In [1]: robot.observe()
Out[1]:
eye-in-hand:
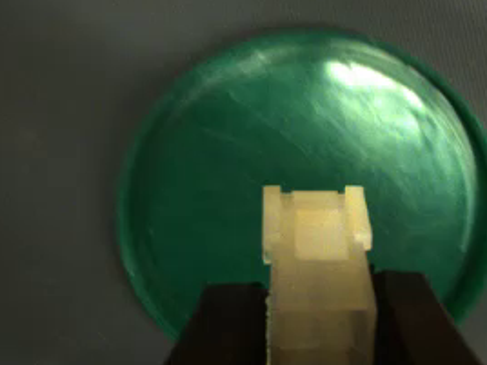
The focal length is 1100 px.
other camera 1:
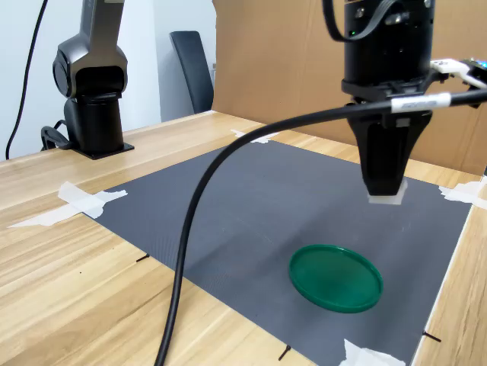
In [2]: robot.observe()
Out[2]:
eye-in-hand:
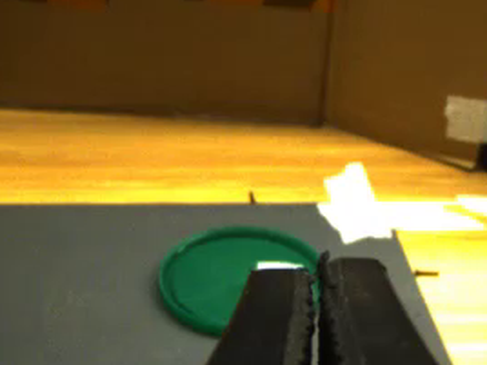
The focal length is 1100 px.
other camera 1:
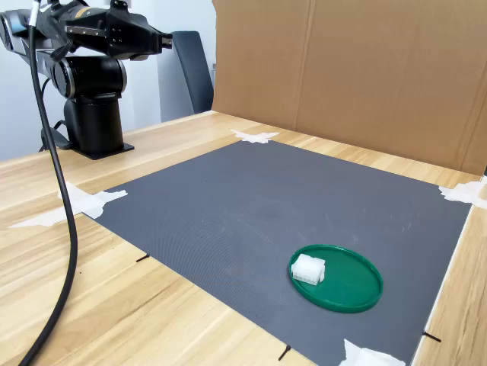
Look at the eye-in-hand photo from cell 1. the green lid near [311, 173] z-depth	8.4 in.
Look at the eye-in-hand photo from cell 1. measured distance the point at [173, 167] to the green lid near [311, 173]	1.1 in.
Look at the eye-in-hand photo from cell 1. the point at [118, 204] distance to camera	8.7 in.
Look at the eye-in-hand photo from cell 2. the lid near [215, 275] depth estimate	18.6 in.
